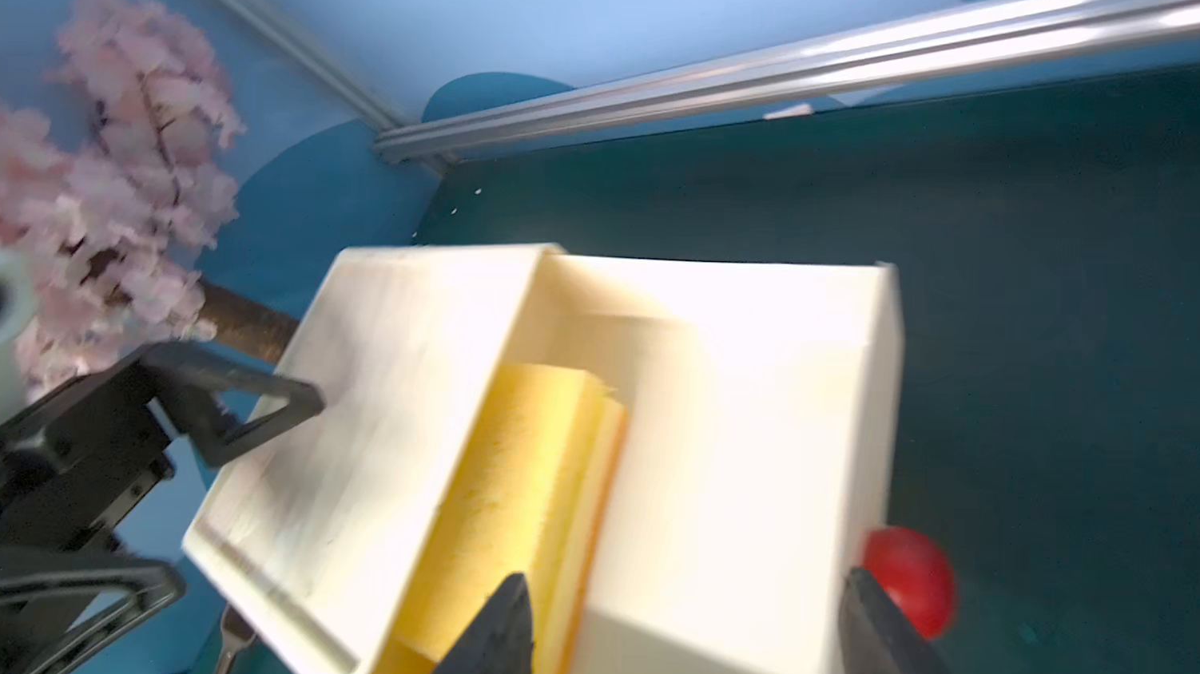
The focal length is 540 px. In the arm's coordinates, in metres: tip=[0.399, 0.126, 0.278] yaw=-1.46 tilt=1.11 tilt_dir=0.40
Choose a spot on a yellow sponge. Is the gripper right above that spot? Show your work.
Yellow sponge: at (519, 486)
Where the gripper would land: (928, 658)
Error right in the image ≈ -0.121 m
Error up in the image ≈ 0.055 m
Image right, in the arm's axes = (cos(yaw), sin(yaw)) = (cos(-1.46), sin(-1.46)) = (0.111, -0.994)
Image up, in the arm's axes = (-sin(yaw), cos(yaw)) = (0.994, 0.111)
Move = error right × image right + error up × image up = -0.121 × (0.111, -0.994) + 0.055 × (0.994, 0.111) = (0.041, 0.126) m
Goal = tip + move = (0.399, 0.126) + (0.041, 0.126) = (0.440, 0.252) m
Length of the move = √(0.041² + 0.126²) = 0.133 m
Lined up (within 0.02 m)? 0.133 ≥ 0.02, so no
